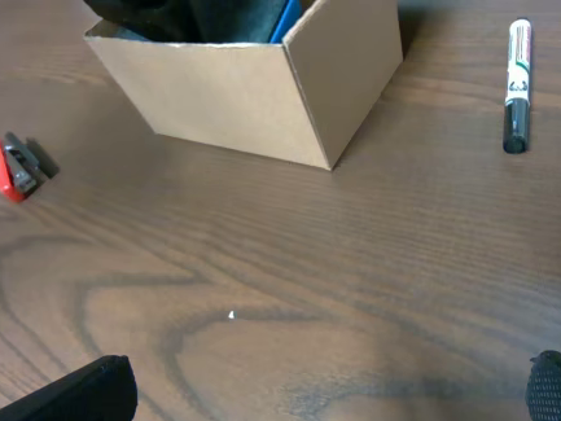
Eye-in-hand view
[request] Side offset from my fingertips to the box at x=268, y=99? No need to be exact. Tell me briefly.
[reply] Something like 4 cm to the left.
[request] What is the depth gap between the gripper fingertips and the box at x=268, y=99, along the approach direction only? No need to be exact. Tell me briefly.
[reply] 20 cm forward.
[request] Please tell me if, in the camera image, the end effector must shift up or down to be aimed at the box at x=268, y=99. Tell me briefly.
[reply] Up, in the camera frame.
